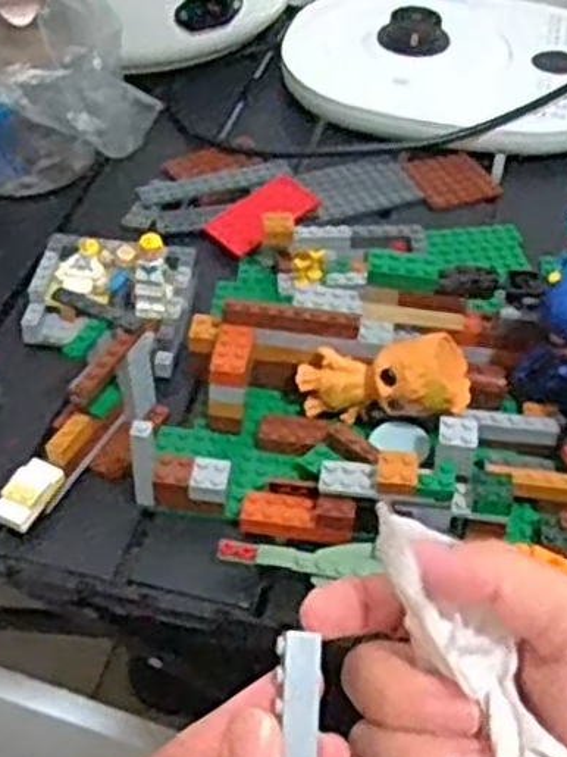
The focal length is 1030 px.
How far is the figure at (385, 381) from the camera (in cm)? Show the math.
Endpoints: (298, 390), (469, 368)
Actual size ≈ 7.9 cm
Size in the image = √((469 - 298)² + (390 - 368)²) = 172 px
Depth = focal length × actual size / size in the image = 1030 × 7.9 / 172 = 47.3 cm
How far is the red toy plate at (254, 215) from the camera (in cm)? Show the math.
Endpoints: (217, 244), (305, 187)
Actual size ≈ 6.1 cm
Size in the image = √((305 - 217)² + (244 - 187)²) = 105 px
Depth = focal length × actual size / size in the image = 1030 × 6.1 / 105 = 59.8 cm
